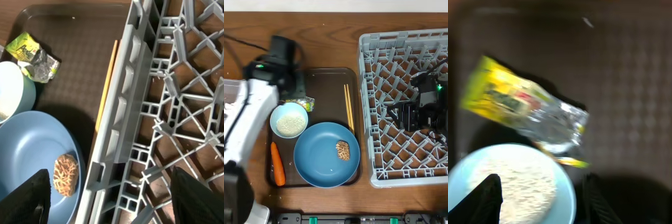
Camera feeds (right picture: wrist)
In the left-right direction, the yellow-green wrapper @ [522, 112] is displaced from the claw by 19 millimetres left.
